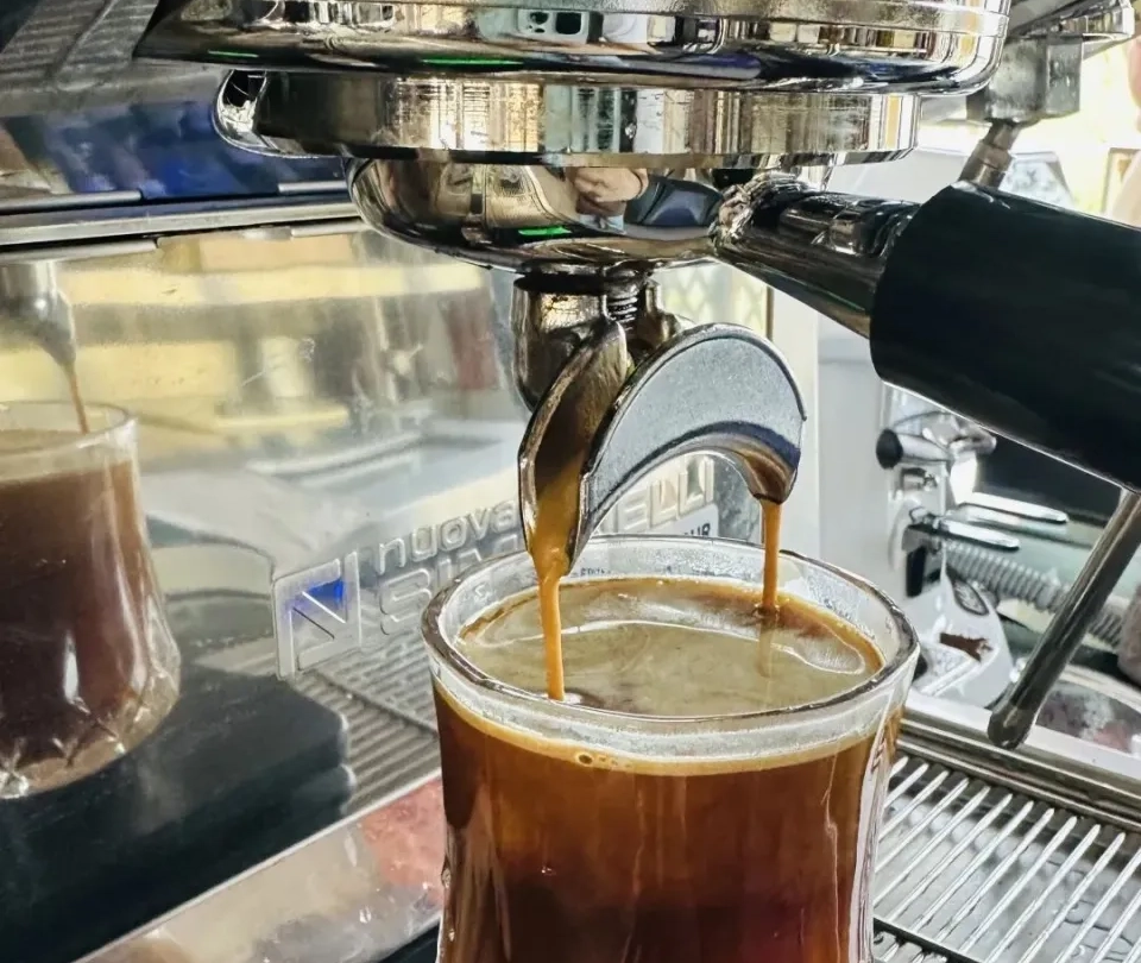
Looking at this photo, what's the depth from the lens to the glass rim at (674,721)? Its depth is about 28.0 cm.
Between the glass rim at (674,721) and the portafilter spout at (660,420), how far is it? Approximately 4.5 cm.
